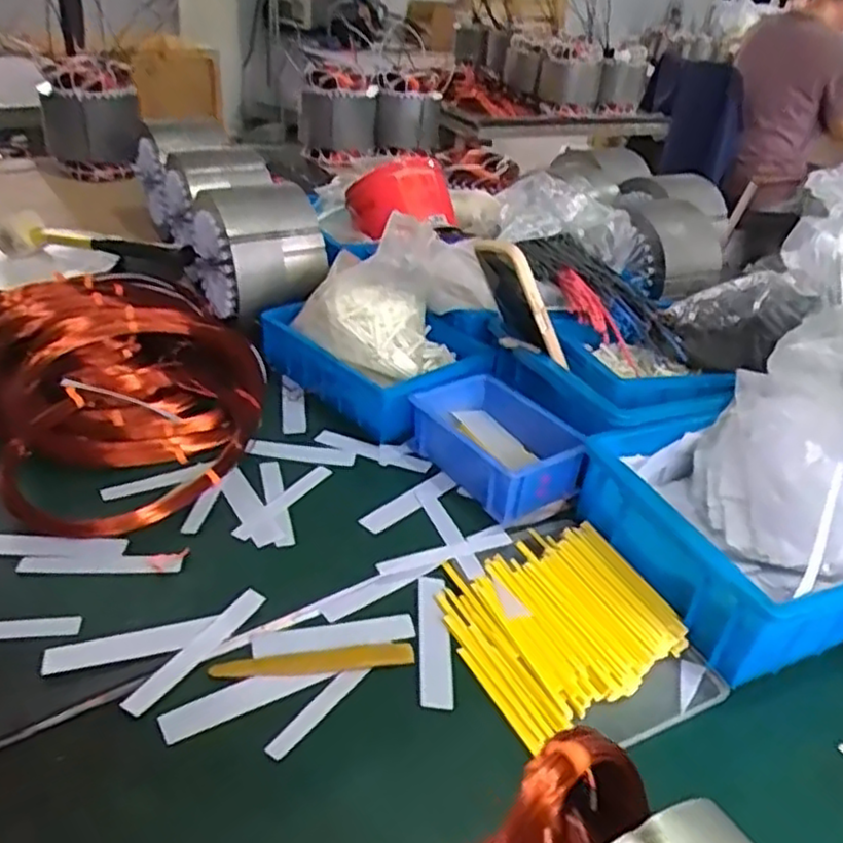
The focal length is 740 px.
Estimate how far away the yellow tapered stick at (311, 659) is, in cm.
47.9
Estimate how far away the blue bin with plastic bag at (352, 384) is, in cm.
73.4
